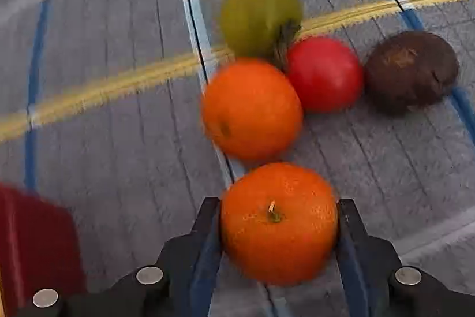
1. The gripper is over the red tomato located at (321, 67) and must go to the dark fruit located at (411, 70). Which way across the image should it move, right or left?
right
2. If something were placed exactly halfway between the red tomato located at (321, 67) and the dark fruit located at (411, 70), would it appear to the right of the red tomato located at (321, 67)?
yes
